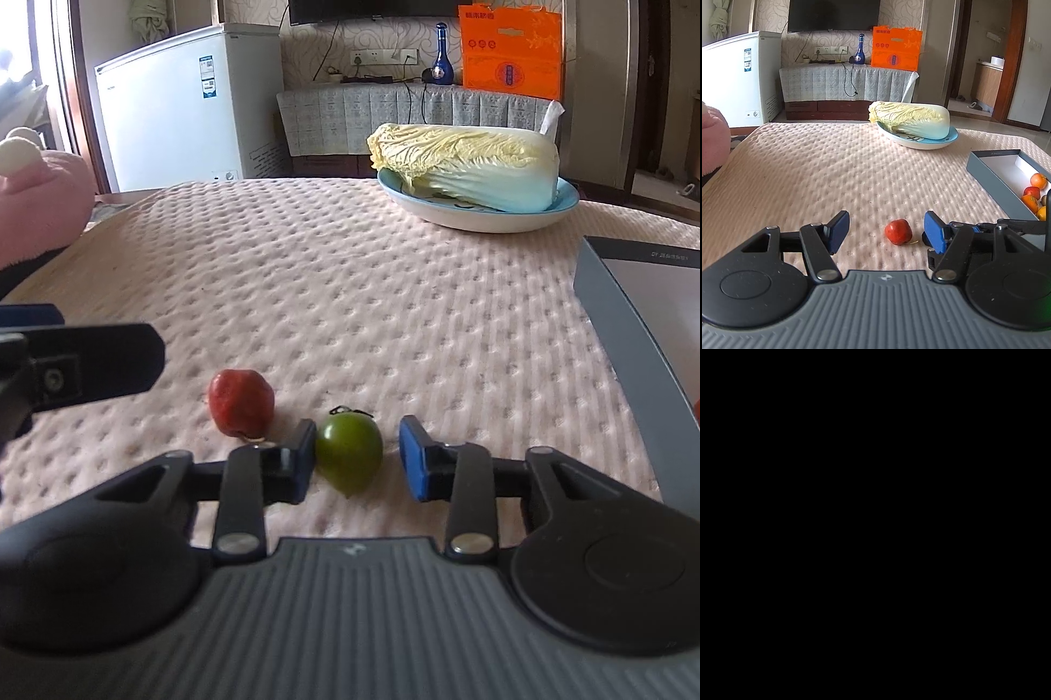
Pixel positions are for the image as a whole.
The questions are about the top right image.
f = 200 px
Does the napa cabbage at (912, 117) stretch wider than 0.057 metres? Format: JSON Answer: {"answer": true}
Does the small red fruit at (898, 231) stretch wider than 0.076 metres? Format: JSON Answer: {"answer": false}
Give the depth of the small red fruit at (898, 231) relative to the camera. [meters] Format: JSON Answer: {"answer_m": 0.221}
